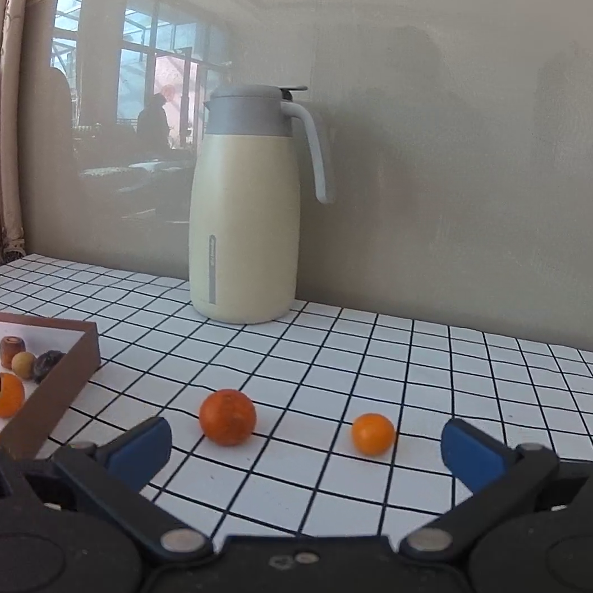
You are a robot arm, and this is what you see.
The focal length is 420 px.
To avoid crossing, the arm entering from the image's right edge should take which object, the smaller orange @ (372, 431) or the large orange @ (226, 413)?
the smaller orange
Along the camera's left-right direction, which way would the smaller orange @ (372, 431) have to move to get closer to the large orange @ (226, 413): right or left?
left
